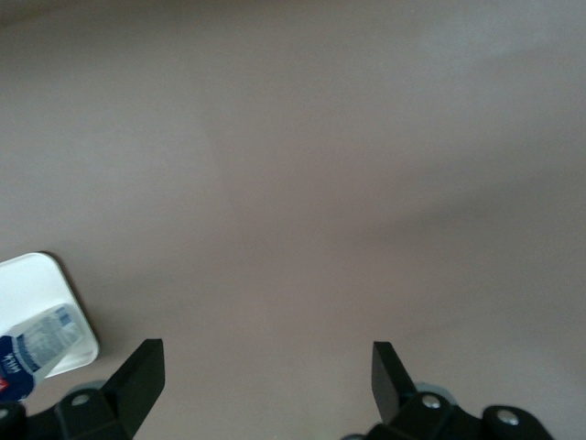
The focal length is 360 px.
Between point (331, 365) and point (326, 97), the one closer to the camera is point (326, 97).
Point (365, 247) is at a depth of 0.604m.
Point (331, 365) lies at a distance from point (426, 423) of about 0.594m.
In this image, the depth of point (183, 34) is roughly 0.531m.
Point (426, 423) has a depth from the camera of 0.096m.
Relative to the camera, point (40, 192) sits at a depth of 0.577m.
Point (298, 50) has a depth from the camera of 0.538m.
